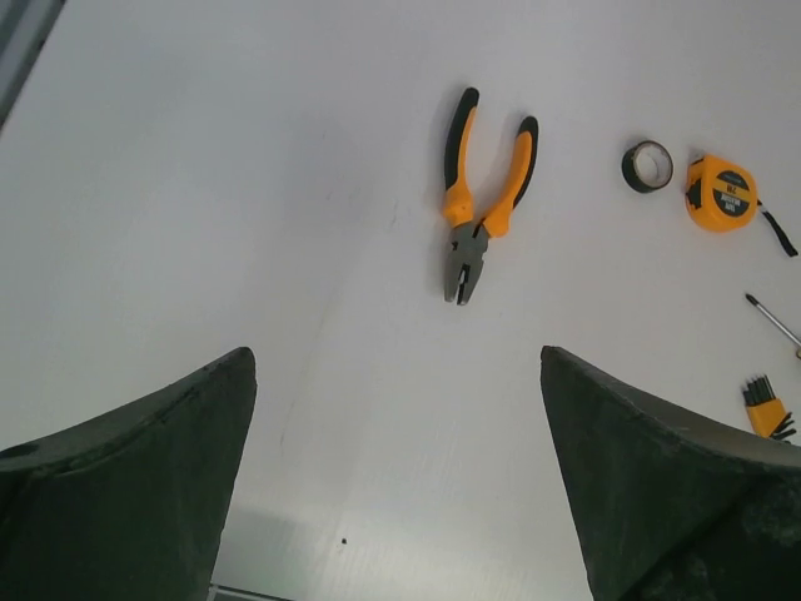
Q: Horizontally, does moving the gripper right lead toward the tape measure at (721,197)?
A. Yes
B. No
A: A
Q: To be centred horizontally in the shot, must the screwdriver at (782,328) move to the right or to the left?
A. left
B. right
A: A
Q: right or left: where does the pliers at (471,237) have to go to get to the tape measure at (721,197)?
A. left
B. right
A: B
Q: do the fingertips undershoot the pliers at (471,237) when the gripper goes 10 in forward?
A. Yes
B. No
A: B
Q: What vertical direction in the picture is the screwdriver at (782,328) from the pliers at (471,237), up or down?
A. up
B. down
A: B
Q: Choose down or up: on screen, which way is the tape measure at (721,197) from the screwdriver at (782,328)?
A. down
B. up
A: B
